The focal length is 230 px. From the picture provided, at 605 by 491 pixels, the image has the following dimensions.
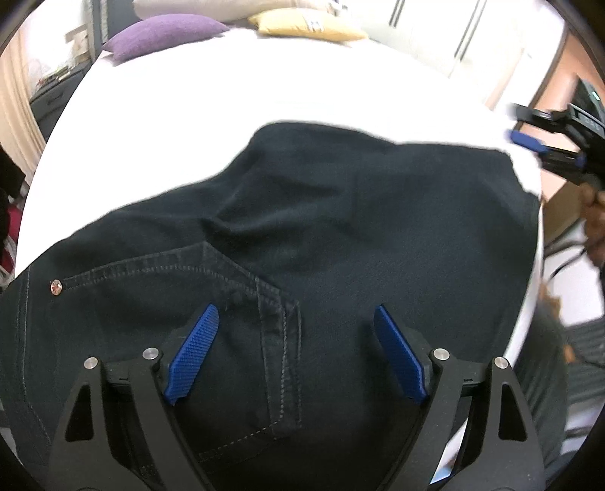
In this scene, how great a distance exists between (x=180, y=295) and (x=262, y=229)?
0.213 ft

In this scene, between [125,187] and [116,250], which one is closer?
[116,250]

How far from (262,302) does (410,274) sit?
94 mm

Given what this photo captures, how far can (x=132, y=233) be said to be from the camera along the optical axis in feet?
0.442

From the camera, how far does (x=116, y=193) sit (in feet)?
0.698

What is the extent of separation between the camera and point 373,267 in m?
0.138

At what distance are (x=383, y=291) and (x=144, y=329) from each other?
0.153 metres

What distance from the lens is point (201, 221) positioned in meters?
0.143

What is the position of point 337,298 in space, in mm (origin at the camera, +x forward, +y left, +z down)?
(132, -24, 30)

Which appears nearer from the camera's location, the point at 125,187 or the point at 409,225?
the point at 409,225

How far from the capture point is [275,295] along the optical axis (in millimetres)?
132

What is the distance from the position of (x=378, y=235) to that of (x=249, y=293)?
8.9 cm

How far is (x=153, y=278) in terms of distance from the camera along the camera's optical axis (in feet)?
0.424

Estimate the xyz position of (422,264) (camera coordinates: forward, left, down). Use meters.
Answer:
(0.139, -0.083, 0.012)

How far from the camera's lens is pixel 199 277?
13.4cm

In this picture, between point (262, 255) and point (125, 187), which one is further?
point (125, 187)

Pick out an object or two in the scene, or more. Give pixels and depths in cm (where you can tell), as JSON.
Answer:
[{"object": "stitched back pocket", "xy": [170, 302], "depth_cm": 12.6}, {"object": "yellow pillow", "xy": [306, 28]}, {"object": "copper rivet", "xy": [56, 287]}, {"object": "purple pillow", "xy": [163, 34]}, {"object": "white bed", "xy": [226, 113]}]

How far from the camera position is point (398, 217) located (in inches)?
5.91
